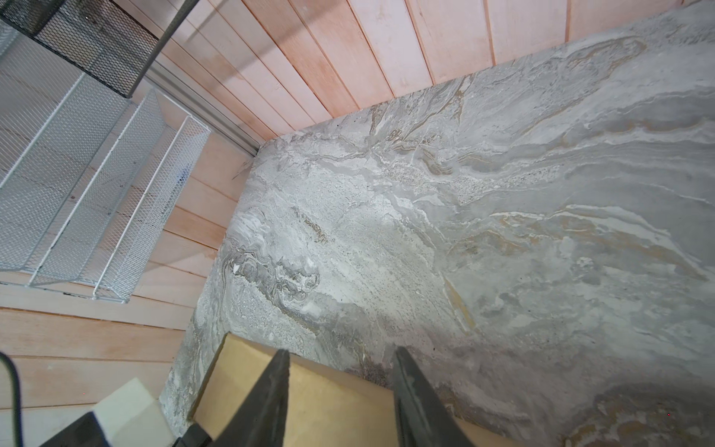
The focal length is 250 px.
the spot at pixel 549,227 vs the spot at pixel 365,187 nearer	spot at pixel 549,227
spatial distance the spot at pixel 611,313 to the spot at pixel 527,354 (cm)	6.1
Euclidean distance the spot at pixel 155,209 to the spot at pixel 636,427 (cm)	60.5
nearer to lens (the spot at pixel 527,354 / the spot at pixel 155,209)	spot at pixel 527,354
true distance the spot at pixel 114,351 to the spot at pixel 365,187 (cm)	57.8
